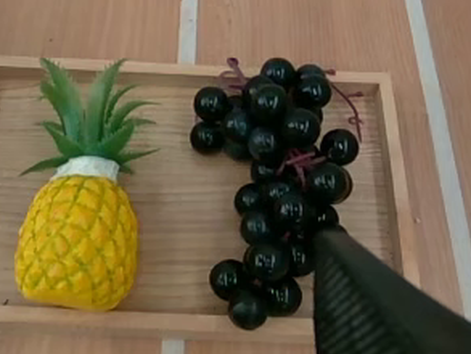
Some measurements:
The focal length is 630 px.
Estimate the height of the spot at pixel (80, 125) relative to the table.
55 millimeters
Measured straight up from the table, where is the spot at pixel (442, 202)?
0 millimeters
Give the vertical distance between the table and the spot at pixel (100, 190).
59 millimeters
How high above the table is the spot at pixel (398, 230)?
22 millimeters
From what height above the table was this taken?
351 millimeters
